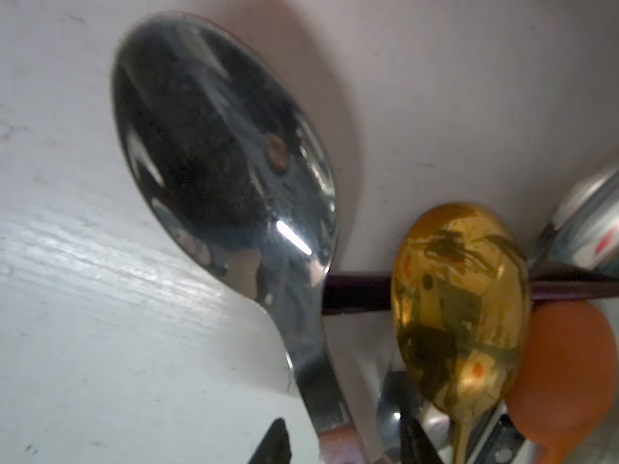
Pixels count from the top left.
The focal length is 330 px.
An arm moving in from the image's right side grabs the first object it reaches horizontally. Which is it, the gold spoon at (461, 301) or the shiny silver metal spoon at (227, 163)?
the gold spoon

If the photo were cut vertically halfway between the gold spoon at (461, 301) and the shiny silver metal spoon at (227, 163), would the shiny silver metal spoon at (227, 163) be on the left or right piece?
left

